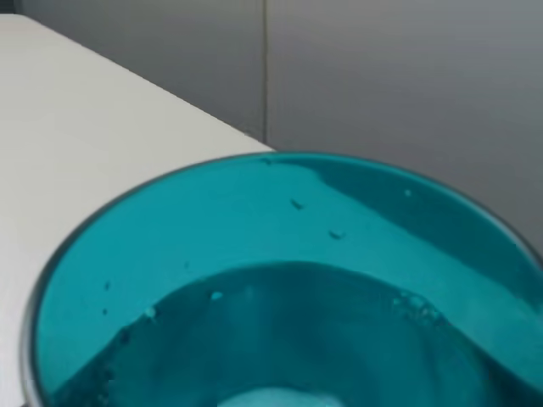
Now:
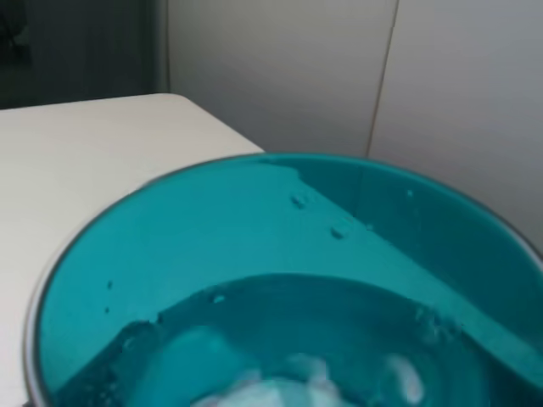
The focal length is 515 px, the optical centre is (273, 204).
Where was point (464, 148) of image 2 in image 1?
[367, 26]
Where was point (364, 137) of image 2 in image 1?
[243, 37]
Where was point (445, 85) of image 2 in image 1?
out of view
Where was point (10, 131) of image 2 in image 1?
out of view
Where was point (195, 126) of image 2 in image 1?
[6, 49]
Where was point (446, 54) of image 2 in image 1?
out of view
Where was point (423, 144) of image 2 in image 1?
[316, 31]
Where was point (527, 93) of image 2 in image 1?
out of view
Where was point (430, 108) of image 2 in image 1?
out of view
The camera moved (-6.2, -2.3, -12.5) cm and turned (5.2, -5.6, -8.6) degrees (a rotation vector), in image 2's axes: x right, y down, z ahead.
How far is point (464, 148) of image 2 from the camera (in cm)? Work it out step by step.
Same point in image 1: (367, 26)
Lens distortion: small
Without the rotation = (367, 26) rotated by (-5.2, 5.6, 8.6) degrees = (439, 93)
Disparity in y = 93 - 148 = -55 px
Pixels from centre = 93 - 204 = -111 px
Depth = (focal length × move down - pixels from centre × move ahead) / disparity = (515 × (-2.3) - (-111) × (-12.5)) / (-55) = (-1184.5 - 1387.5) / (-55) = -2572 / (-55) = 46.8 cm
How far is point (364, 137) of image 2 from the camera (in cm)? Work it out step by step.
Same point in image 1: (243, 37)
Lens distortion: small
Without the rotation = (243, 37) rotated by (-5.2, 5.6, 8.6) degrees = (315, 88)
Disparity in x = 315 - 364 = -49 px
Pixels from centre = 315 - 273 = 42 px
Depth = (focal length × move right - pixels from centre × move ahead) / disparity = (515 × (-6.2) - 42 × (-12.5)) / (-49) = (-3193 - (-525)) / (-49) = -2668 / (-49) = 54.4 cm
